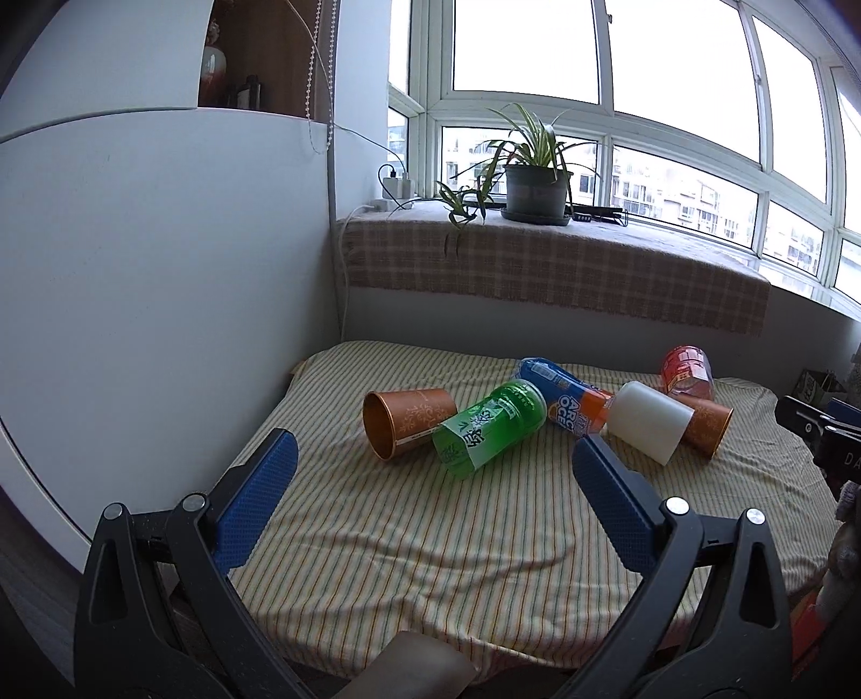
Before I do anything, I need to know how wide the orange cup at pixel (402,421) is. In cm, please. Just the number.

5.7

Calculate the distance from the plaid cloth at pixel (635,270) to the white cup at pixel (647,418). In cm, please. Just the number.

31.9

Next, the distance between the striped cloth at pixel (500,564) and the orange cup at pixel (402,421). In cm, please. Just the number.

15.8

